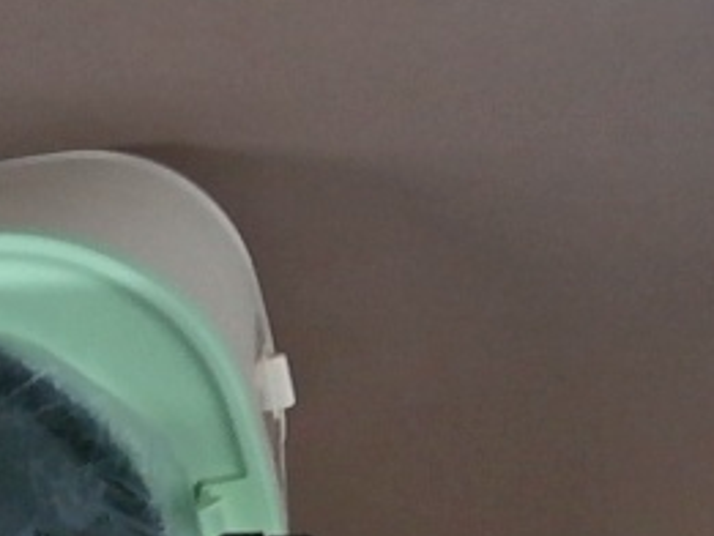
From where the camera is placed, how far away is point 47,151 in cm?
38.5

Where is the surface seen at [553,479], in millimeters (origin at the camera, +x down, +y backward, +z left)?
(85, -435, -80)

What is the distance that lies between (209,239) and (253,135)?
0.062 meters

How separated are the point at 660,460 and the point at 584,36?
175 mm

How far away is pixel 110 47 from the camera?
37.5cm

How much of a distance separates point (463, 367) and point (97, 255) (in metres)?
0.212

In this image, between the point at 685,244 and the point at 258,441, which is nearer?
the point at 258,441

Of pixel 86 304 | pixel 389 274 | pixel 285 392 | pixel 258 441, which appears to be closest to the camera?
pixel 86 304

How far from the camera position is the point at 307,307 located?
1.339 feet

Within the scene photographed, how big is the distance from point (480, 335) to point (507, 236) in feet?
0.134

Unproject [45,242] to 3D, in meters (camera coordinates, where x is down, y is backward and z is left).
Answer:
(-0.006, -0.234, 0.069)

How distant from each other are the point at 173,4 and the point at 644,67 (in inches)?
6.84

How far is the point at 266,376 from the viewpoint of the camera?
0.332 meters

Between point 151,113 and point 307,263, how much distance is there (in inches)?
3.20

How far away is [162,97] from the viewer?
38.1 centimetres

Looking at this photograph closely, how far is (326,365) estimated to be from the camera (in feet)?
1.363

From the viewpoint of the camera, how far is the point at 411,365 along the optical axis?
0.417 metres

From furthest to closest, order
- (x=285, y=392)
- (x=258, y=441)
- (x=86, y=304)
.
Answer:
(x=285, y=392), (x=258, y=441), (x=86, y=304)

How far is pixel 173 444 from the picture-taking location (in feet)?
0.813

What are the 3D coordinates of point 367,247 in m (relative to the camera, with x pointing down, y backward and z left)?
(-0.008, -0.402, -0.004)

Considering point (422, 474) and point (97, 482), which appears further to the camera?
point (422, 474)

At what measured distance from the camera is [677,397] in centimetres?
42.7
